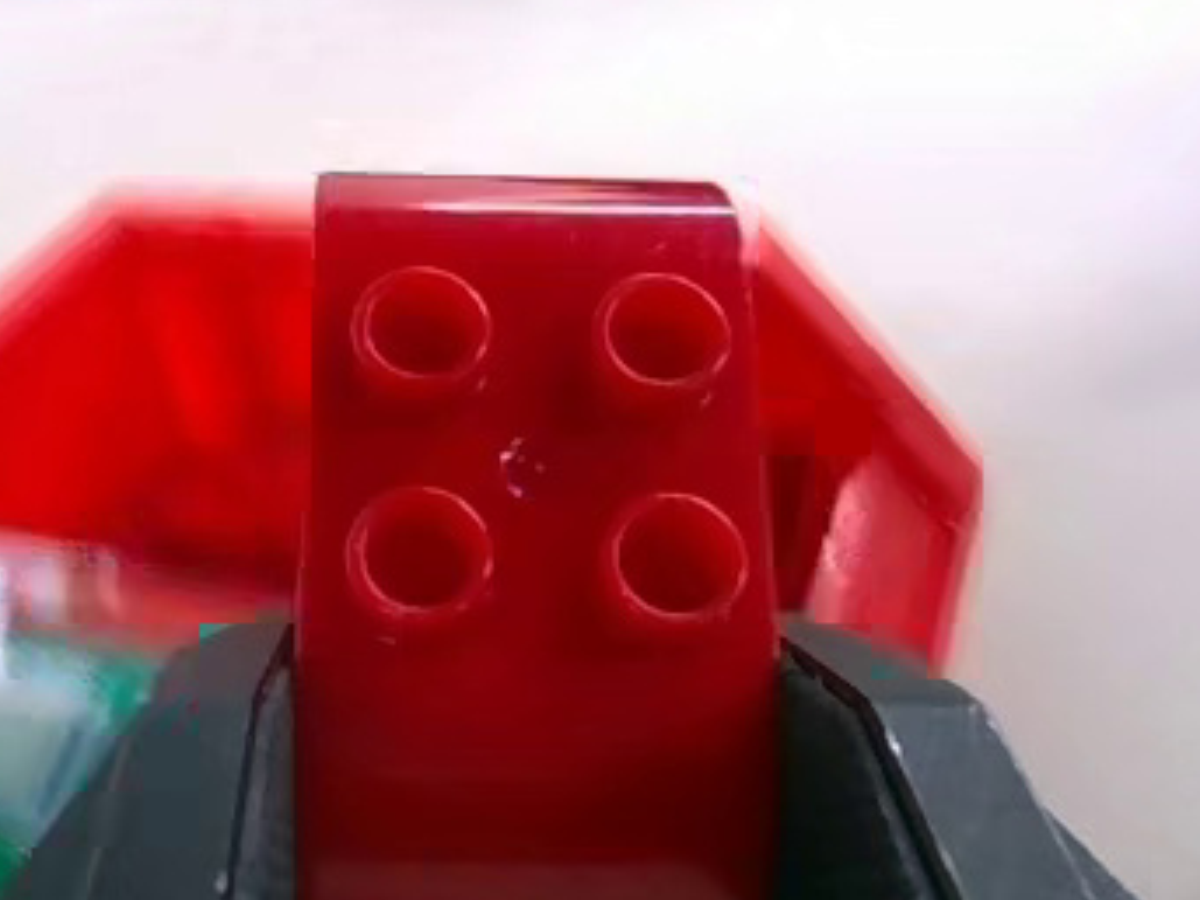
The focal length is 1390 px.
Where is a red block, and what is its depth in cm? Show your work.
Location: (537, 551)
Endpoints: (302, 567), (775, 575)
Span in pixels = √((775 - 302)² + (575 - 567)²) = 473 px
Real span ≈ 3.1 cm
Depth = focal length · real span / span in pixels = 1390 · 3.1 / 473 = 9.1 cm
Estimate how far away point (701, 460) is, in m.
0.09
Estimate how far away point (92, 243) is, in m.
0.28
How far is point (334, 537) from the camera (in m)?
0.09
